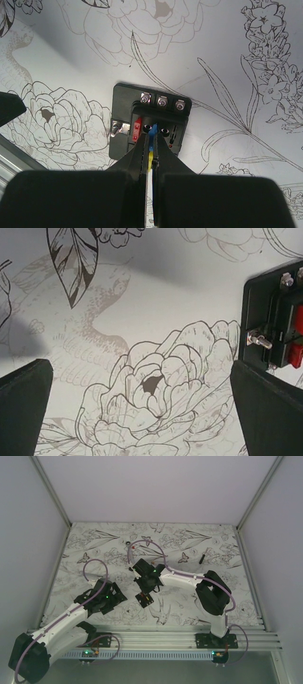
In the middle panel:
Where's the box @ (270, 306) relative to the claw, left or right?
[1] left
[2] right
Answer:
2
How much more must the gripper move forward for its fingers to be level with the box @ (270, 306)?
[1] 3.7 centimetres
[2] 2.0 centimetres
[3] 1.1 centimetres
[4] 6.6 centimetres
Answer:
4
